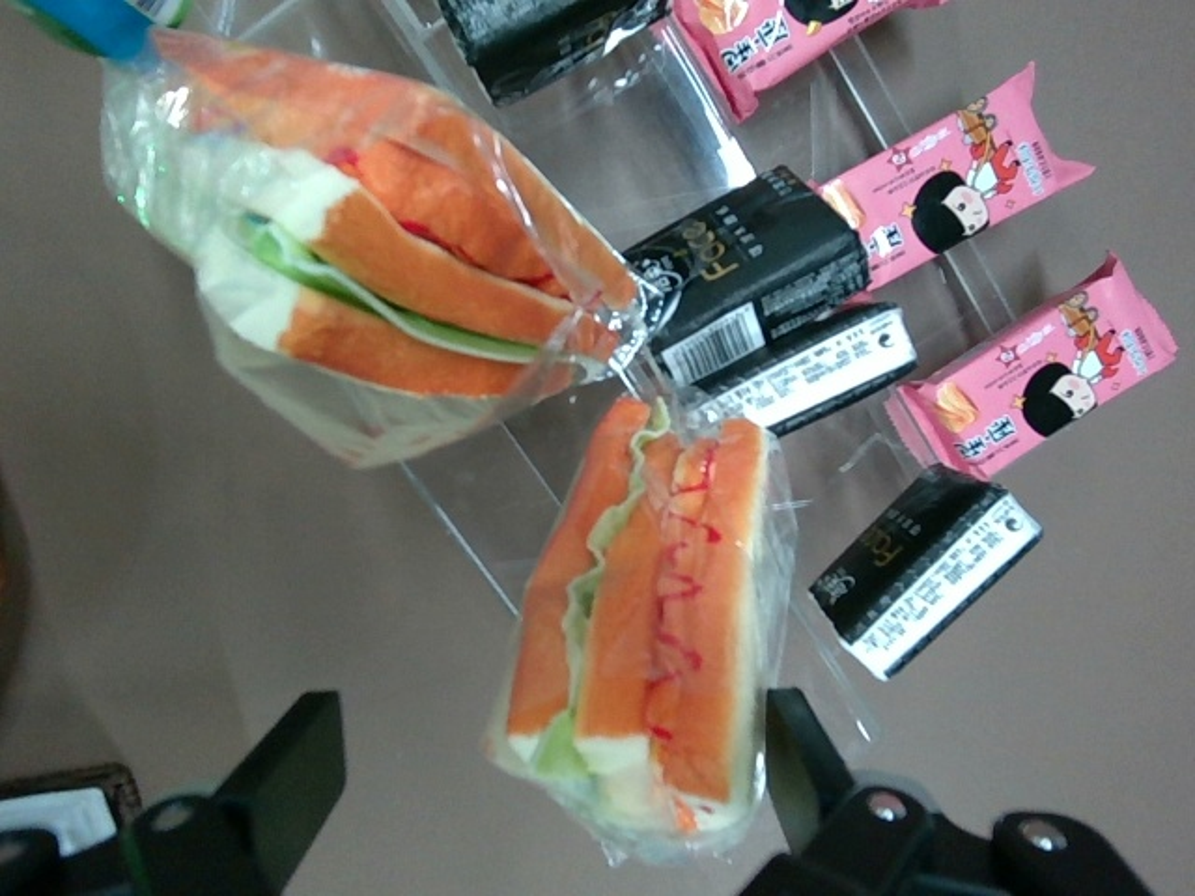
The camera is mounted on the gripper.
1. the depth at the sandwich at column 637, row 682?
approx. 130 mm
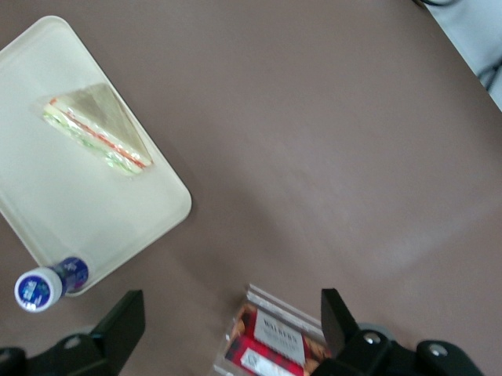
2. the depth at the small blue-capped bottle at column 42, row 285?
approx. 401 mm
